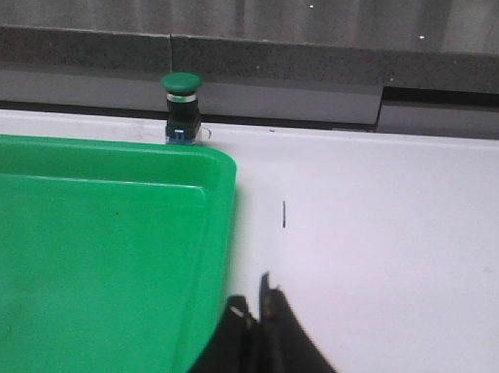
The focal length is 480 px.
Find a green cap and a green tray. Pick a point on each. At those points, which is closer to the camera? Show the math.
Green cap: pixel (183, 84), depth: about 43.3 cm
Green tray: pixel (83, 247), depth: about 35.1 cm
Compare the depths: 35.1 < 43.3
Answer: green tray
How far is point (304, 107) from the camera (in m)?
0.53
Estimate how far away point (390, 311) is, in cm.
31.5
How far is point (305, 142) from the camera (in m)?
0.51
